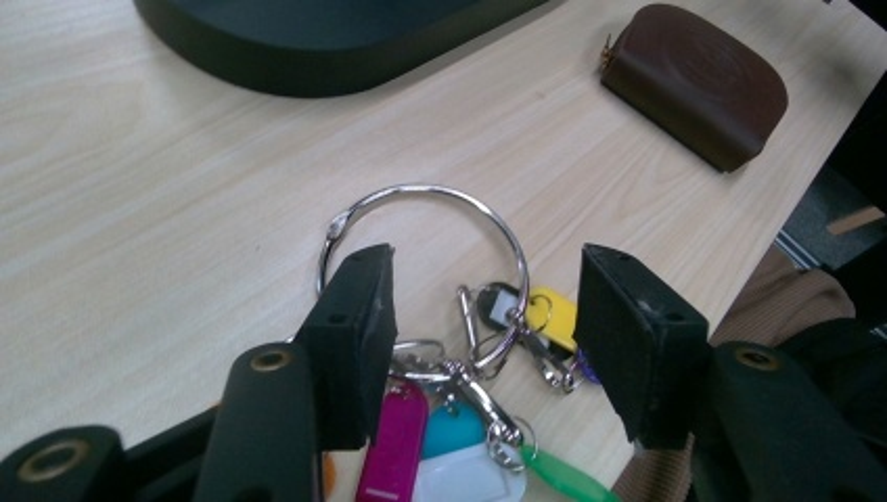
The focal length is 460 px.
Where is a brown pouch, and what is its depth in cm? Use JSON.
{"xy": [678, 67], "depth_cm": 26.1}
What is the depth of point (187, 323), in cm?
16.1
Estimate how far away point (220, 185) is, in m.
0.185
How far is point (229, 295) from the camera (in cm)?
16.9
